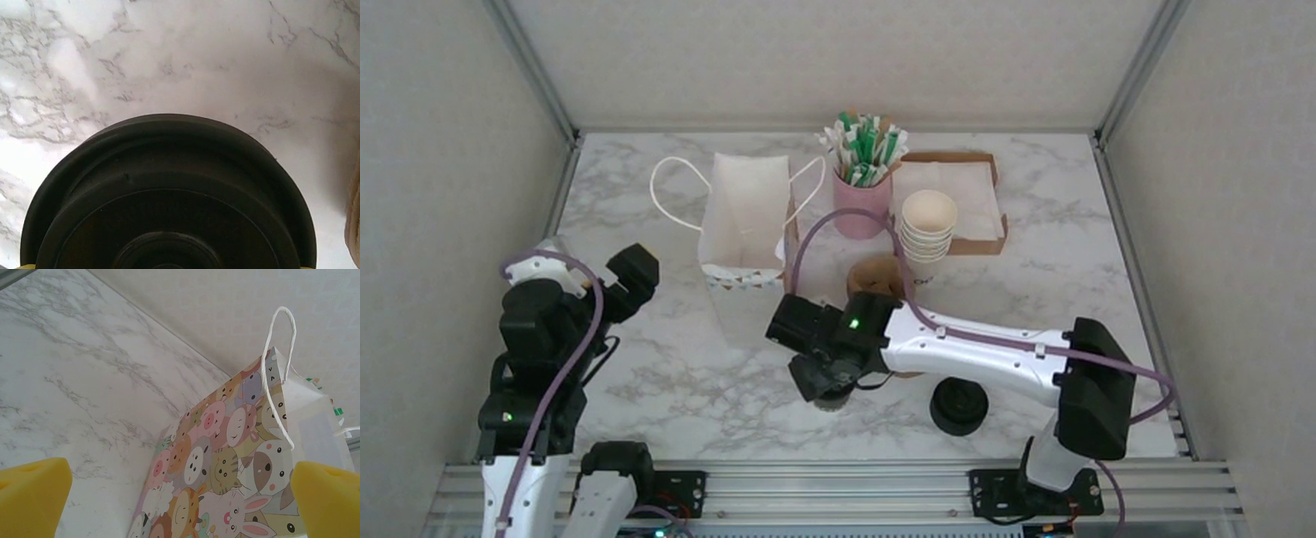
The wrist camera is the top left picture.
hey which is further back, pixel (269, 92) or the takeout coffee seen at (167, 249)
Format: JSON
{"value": "pixel (269, 92)"}
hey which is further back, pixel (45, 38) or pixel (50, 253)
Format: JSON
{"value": "pixel (45, 38)"}
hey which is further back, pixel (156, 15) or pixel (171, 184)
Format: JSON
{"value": "pixel (156, 15)"}
